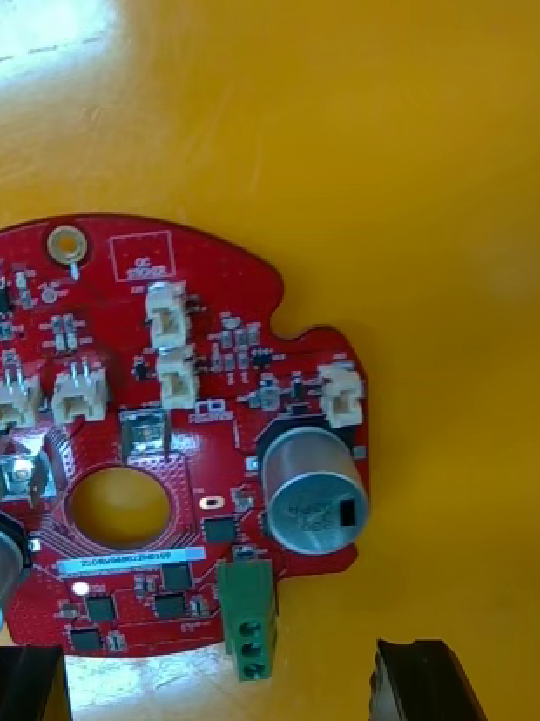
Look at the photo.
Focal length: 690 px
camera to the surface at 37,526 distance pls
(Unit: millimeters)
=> about 125 millimeters
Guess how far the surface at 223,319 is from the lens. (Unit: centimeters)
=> about 11.4 centimeters
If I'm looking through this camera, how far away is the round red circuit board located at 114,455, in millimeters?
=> about 120 millimeters
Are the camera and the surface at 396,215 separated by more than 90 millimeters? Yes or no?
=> yes
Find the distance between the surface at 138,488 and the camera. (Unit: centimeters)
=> about 12.8 centimeters
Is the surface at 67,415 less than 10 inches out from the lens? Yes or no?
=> yes
